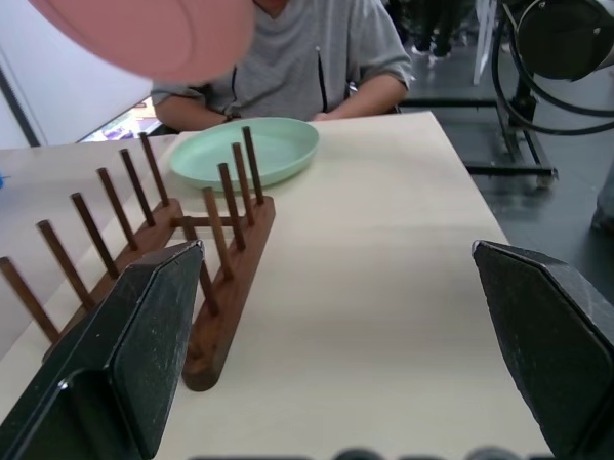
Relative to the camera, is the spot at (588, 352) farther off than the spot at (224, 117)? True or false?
False.
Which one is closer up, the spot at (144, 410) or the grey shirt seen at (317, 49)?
The spot at (144, 410).
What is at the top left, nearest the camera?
A pink, rounded object
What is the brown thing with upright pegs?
It is a wooden dish rack.
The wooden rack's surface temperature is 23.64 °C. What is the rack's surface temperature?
23.64 °C
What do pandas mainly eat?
Bamboo
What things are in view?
A wooden rack, a green plate, a pink rounded object, a table, a seated person, black cables and dark gripper fingers.
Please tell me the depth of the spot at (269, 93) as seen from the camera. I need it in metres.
0.935 m.
